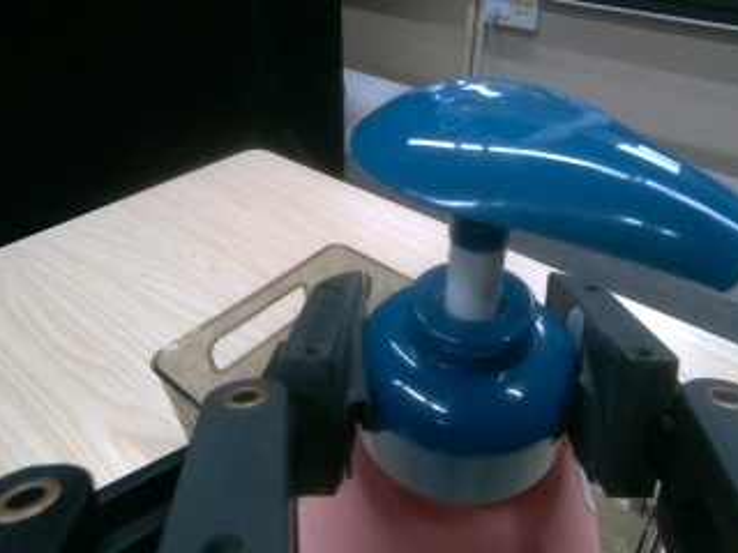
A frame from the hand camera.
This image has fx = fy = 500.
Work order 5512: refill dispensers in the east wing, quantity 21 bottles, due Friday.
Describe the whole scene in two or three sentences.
A dark gripper holds a pink bottle with a glossy blue pump top by its collar. Behind it, a translucent brownish basket with a handle slot sits on a light wood-grain table. A dark area fills the upper left, and a beige wall with a socket is in the background.
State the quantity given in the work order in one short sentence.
The work order's quantity is 21 bottles.
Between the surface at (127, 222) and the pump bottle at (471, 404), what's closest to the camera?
The pump bottle at (471, 404)
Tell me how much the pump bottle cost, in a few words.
Can't tell from the photo.
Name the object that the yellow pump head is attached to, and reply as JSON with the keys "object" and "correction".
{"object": "a pink bottle", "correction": "The pump head is blue, not yellow."}
